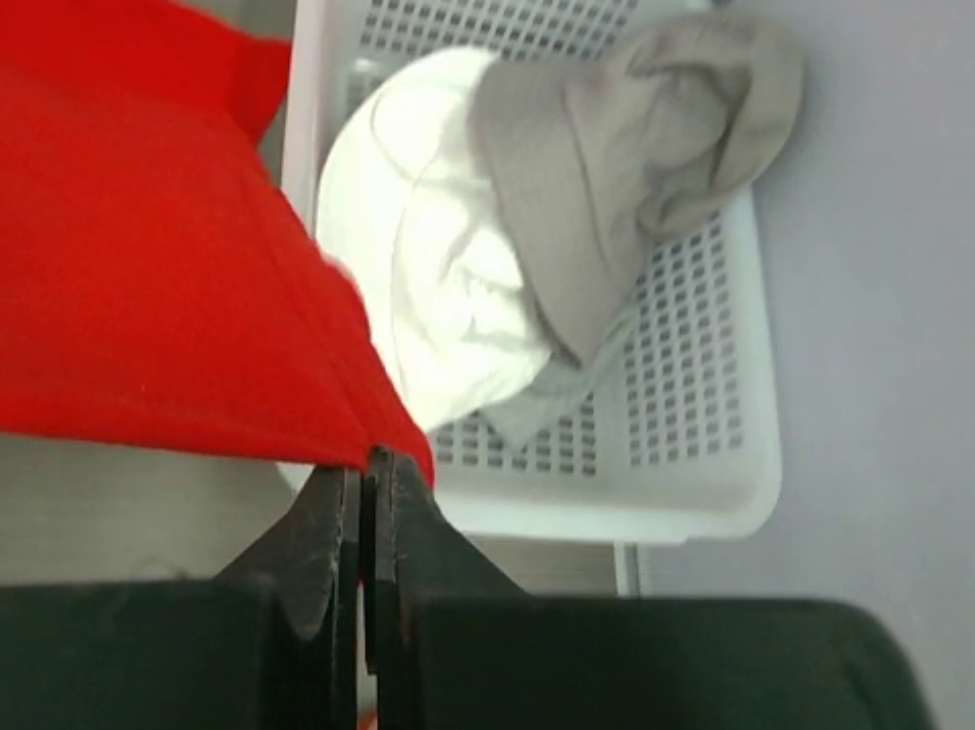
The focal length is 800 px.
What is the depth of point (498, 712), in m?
0.031
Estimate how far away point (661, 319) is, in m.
0.489
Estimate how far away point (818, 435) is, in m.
0.416
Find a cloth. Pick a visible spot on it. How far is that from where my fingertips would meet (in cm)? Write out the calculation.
Where the fingertips would meet: at (373, 471), depth ≈ 14.9 cm
Cloth: at (614, 151), depth ≈ 42.3 cm
Ahead = object depth - fingertip depth = 42.3 - 14.9 = 27.4 cm
Right of the fingertips ≈ 12.3 cm
Down from the fingertips ≈ -13.6 cm
Total distance = √(ahead² + right² + down²) = √(27.4² + 12.3² + (-13.6)²) = 33.0 cm
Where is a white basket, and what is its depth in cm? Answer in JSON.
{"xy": [668, 457], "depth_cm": 46.4}
